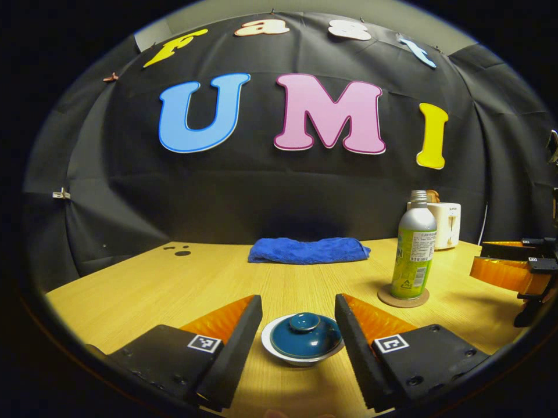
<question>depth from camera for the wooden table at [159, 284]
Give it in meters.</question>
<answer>0.321 m</answer>
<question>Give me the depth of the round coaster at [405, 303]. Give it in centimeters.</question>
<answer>21.1 cm</answer>
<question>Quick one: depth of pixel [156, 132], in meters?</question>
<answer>0.555 m</answer>
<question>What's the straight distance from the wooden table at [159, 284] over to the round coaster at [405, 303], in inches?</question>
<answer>18.9 in</answer>
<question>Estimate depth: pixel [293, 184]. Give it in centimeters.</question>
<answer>61.6 cm</answer>
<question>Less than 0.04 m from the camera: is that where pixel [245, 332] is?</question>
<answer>no</answer>
